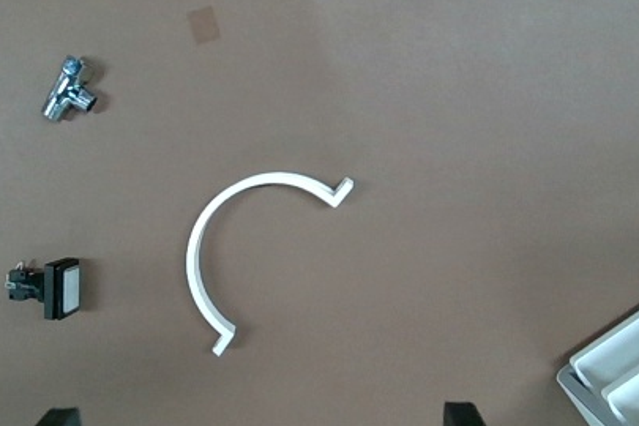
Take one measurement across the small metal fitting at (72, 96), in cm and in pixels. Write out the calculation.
Physical size ≈ 5.0 cm
Edge pixels: (64, 115), (87, 65)
Apparent size = √((87 - 64)² + (115 - 65)²) = 55 px
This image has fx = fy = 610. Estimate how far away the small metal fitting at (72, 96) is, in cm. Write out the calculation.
Depth = focal length × physical size / apparent size = 610 × 5.0 / 55 = 55.5 cm
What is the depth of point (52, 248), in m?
0.562
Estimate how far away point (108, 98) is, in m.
0.550
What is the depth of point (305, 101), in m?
0.551
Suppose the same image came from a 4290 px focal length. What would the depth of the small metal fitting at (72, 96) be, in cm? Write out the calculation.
Depth = focal length × physical size / apparent size = 4290 × 5.0 / 55 = 390.0 cm
